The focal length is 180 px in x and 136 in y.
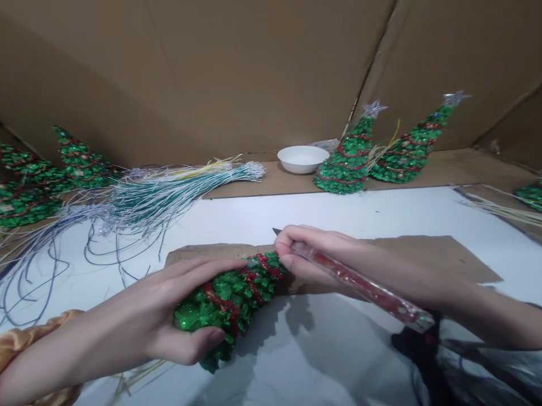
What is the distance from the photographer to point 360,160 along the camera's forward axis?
32.9 cm

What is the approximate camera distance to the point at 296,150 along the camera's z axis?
436mm

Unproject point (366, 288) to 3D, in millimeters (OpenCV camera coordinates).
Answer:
(57, 68, 116)

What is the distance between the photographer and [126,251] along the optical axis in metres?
0.27

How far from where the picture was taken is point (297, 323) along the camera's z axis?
8.18 inches

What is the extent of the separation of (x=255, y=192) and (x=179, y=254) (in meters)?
0.21

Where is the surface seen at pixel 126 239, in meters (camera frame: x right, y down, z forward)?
(-0.257, 0.087, 0.289)

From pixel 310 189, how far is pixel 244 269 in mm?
272

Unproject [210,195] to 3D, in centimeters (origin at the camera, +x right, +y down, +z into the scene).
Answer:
(-13.5, -2.3, 38.3)

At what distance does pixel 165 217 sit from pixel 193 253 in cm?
12.4

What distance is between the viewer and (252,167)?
1.339ft

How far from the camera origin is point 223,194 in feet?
1.25

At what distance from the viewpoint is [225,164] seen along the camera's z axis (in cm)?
42.8

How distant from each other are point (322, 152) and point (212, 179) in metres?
0.27

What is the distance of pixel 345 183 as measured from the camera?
364mm

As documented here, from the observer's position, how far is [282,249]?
0.544ft

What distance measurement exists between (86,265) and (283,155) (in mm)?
465
